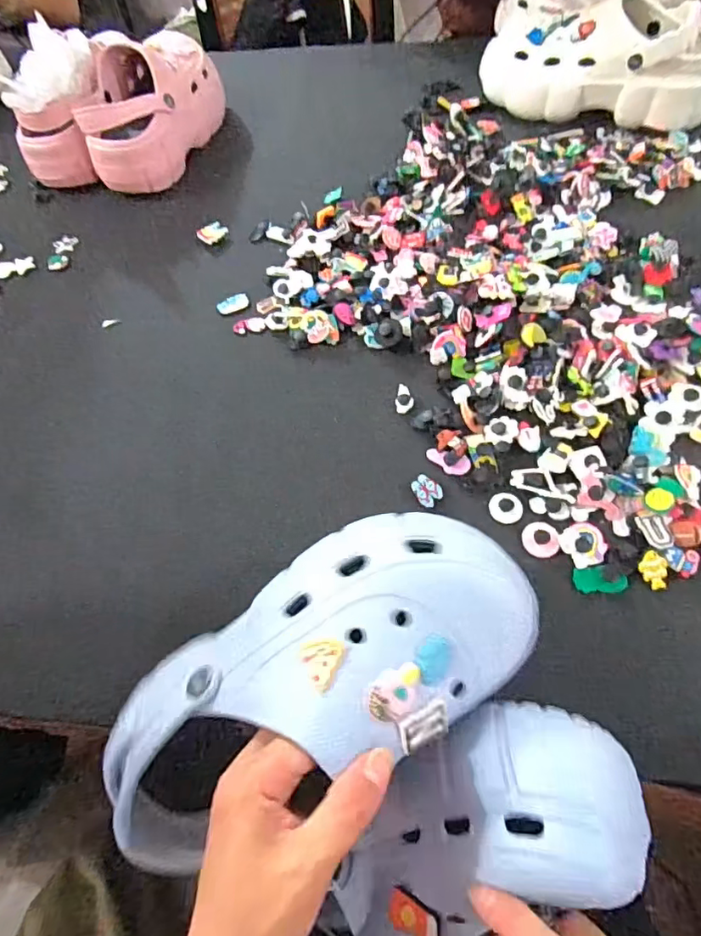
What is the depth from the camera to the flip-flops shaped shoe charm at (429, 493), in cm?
42.5
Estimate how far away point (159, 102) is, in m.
0.63
